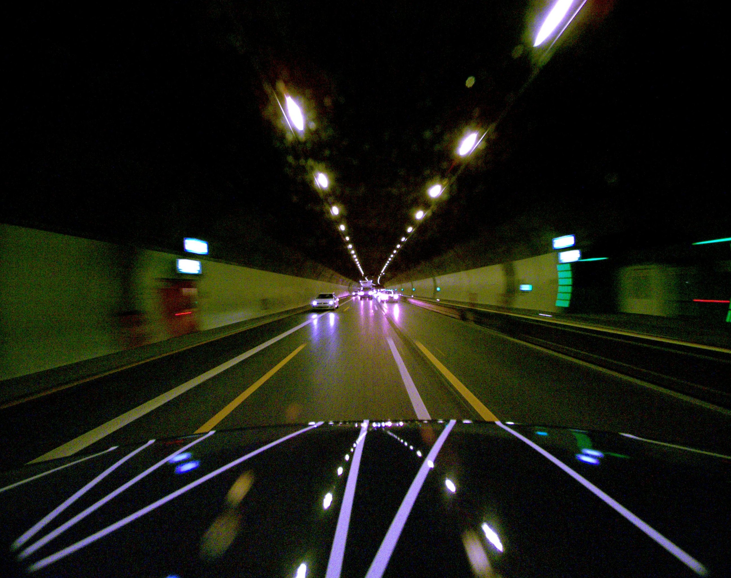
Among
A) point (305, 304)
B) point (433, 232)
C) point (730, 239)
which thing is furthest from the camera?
point (305, 304)

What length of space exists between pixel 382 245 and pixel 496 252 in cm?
2163

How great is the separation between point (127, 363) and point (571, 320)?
50.6ft

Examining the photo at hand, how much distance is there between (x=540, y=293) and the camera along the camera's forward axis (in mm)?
14435

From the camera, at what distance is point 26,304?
5.38 meters

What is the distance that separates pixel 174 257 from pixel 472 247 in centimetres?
1926

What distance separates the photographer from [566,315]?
40.2ft

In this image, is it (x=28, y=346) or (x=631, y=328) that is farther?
(x=631, y=328)

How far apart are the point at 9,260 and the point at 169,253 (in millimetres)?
3853

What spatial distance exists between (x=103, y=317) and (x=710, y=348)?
15292 millimetres

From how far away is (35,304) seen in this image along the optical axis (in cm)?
553

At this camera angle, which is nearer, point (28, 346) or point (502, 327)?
point (28, 346)

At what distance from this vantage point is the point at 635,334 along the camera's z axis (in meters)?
8.00

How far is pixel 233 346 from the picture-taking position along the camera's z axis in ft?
27.2

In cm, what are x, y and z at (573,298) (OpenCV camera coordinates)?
(973, 32, 1208)

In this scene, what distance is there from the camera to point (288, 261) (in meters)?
20.3

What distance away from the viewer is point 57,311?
592 centimetres

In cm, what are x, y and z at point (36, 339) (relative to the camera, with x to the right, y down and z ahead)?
(-705, 102, 548)

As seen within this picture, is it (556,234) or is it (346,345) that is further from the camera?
(556,234)

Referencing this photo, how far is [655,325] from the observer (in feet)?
29.4

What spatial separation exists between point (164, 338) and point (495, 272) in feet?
65.7

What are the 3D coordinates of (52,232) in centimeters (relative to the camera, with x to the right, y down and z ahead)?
(-684, -127, 557)

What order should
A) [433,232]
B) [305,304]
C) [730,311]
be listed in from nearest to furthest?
[730,311]
[433,232]
[305,304]
